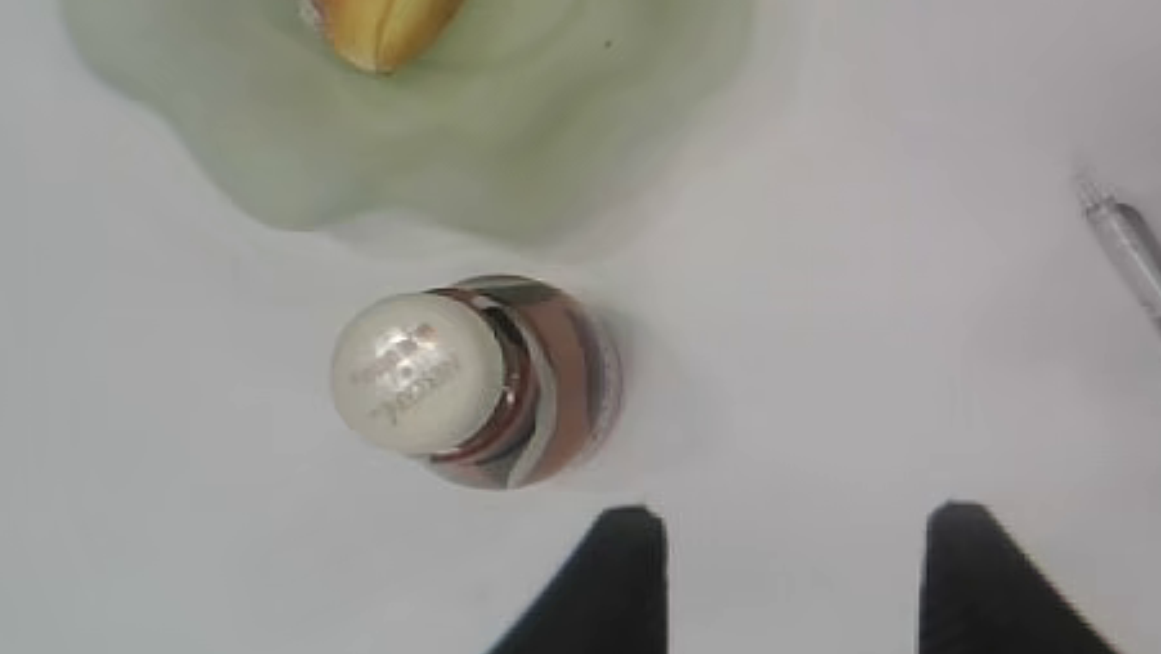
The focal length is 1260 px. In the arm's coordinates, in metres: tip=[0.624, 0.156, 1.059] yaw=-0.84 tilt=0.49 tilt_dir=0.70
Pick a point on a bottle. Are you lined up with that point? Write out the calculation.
Bottle: pixel (485, 377)
Spot straight below the gripper: (763, 468)
Offset right in the image ≈ -0.057 m
Offset up in the image ≈ 0.024 m
Image right, in the arm's axes = (cos(yaw), sin(yaw)) = (cos(-0.84), sin(-0.84)) = (0.667, -0.745)
Image up, in the arm's axes = (-sin(yaw), cos(yaw)) = (0.745, 0.667)
Move = offset right · image right + offset up · image up = -0.057 · (0.667, -0.745) + 0.024 · (0.745, 0.667) = (-0.020, 0.058) m
Goal = tip + move = (0.624, 0.156) + (-0.020, 0.058) = (0.604, 0.214) m
Distance to move = √((-0.020)² + 0.058²) = 0.061 m
Lined up (within 0.02 m)? 0.061 ≥ 0.02, so no
